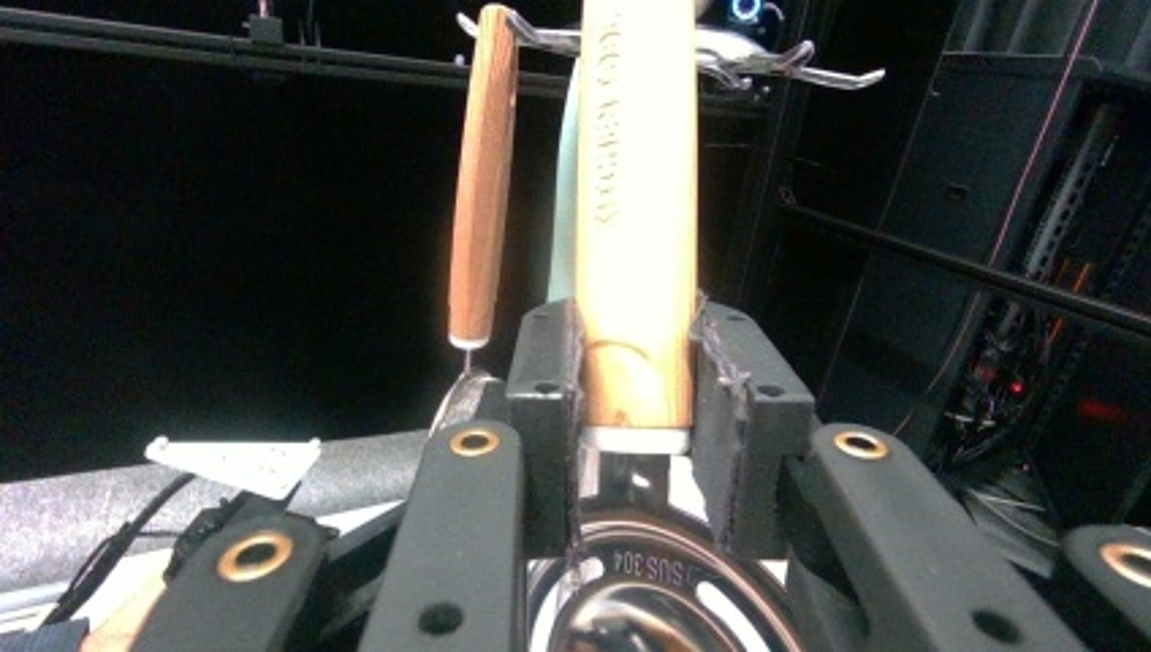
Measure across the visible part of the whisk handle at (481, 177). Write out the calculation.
Physical size ≈ 1.8 cm
Edges: (457, 175), (508, 180)
Size in pixels = √((508 − 457)² + (180 − 175)²) = 51 px
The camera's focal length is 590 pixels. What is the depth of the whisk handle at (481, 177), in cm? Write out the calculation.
Distance = focal length × physical size / size in pixels = 590 × 1.8 / 51 = 20.8 cm
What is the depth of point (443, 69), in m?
1.067
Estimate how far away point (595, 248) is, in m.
0.108
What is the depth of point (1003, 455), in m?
1.736
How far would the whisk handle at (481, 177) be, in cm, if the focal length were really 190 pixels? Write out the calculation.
Distance = focal length × physical size / size in pixels = 190 × 1.8 / 51 = 6.7 cm
